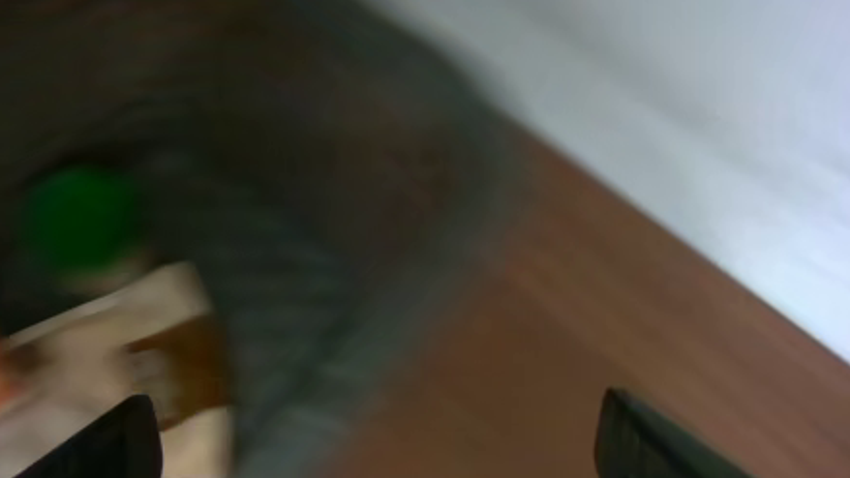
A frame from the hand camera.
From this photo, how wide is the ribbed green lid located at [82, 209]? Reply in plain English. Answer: A gripper closing on the ribbed green lid located at [82, 209] needs an opening of about 0.071m.
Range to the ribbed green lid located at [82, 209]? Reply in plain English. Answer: The estimated depth of the ribbed green lid located at [82, 209] from the camera is 0.411m.
